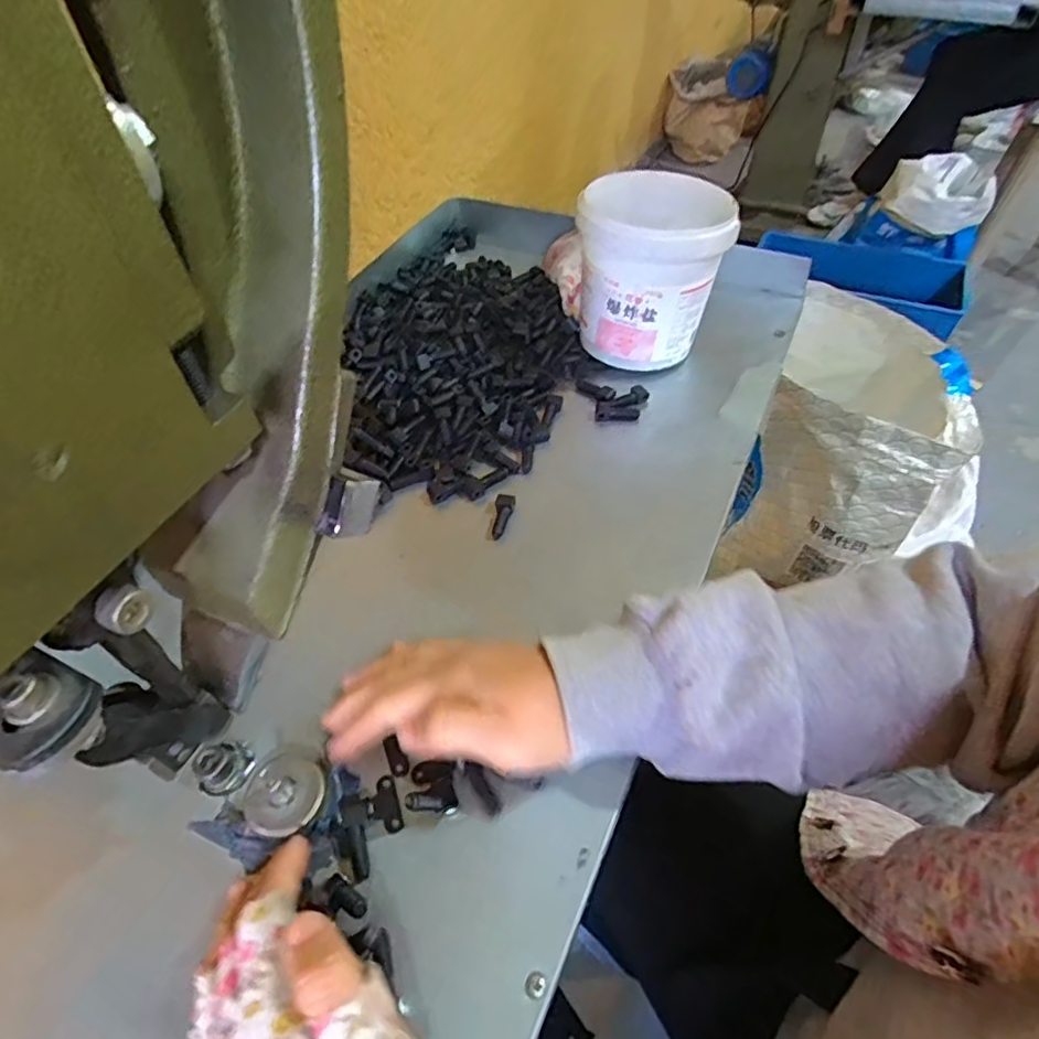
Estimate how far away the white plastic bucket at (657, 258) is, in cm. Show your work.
Opposite edges: (651, 169), (651, 372)
Physical size ≈ 17.3 cm
Size in the image = 372 - 169 = 203 px
Focal length ≈ 640 px
Depth = focal length · physical size / size in the image = 640 · 17.3 / 203 = 54.5 cm
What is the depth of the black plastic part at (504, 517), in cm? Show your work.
Opposite edges: (504, 494), (497, 540)
Physical size ≈ 3.4 cm
Size in the image = √((504 - 497)² + (540 - 494)²) = 47 px
Depth = focal length · physical size / size in the image = 640 · 3.4 / 47 = 46.3 cm
